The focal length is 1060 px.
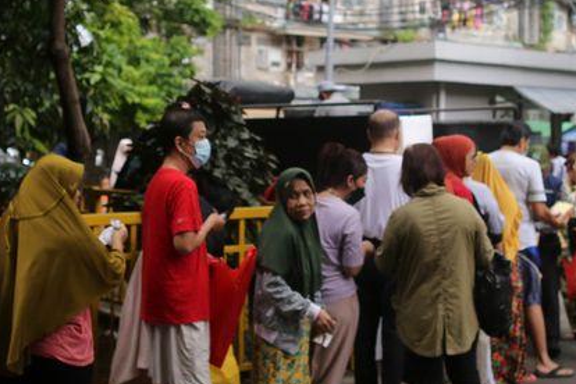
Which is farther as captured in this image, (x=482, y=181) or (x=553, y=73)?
(x=553, y=73)

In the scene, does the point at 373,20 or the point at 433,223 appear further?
the point at 373,20

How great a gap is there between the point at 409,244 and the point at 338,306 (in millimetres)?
471

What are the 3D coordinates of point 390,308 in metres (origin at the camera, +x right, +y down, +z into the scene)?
(0.56, 0.64, 6.03)

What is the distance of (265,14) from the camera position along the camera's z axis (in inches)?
1460

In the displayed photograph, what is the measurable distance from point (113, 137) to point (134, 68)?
143 cm

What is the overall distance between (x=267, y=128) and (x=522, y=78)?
53.7ft

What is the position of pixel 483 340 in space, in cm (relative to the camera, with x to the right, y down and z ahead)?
(110, 83, 622)

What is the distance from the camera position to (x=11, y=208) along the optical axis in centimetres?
410

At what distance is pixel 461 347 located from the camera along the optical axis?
209 inches

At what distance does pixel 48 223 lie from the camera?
13.4 feet

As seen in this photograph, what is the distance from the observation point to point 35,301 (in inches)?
160

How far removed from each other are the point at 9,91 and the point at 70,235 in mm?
5991

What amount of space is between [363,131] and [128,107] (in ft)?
26.2

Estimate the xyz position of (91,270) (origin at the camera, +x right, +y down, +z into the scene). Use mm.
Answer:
(-769, 306, 4130)

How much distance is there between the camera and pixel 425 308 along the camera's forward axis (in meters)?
5.33

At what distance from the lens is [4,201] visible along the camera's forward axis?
1258cm

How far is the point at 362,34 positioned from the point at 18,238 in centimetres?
3559

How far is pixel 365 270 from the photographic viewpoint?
20.4ft

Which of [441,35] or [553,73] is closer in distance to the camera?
[553,73]

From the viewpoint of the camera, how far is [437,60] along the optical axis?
24154mm

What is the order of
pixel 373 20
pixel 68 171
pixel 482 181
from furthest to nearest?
pixel 373 20, pixel 482 181, pixel 68 171

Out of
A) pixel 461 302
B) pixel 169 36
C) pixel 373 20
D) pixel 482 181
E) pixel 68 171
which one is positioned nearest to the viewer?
pixel 68 171
